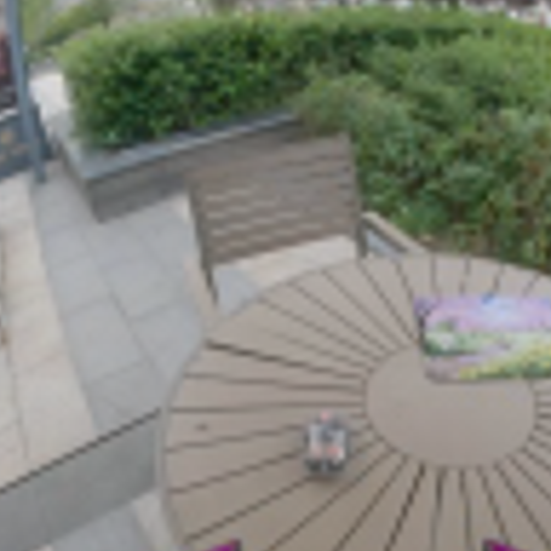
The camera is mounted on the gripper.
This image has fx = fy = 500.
1. Does the round slatted wooden table located at (x=416, y=496) lie beyond 0.4 meters of the camera? Answer yes or no.
Yes.
2. Does the point at (x=157, y=71) lie beyond 5 meters of the camera? Answer yes or no.
No.
3. Does the wooden chair located at (x=278, y=203) lie beyond 3 meters of the camera? Answer yes or no.
No.
4. Does the point at (x=14, y=324) lie beyond 5.5 meters of the camera? Answer yes or no.
No.
5. Does the point at (x=129, y=203) lie beyond 1.5 meters of the camera? Answer yes or no.
Yes.
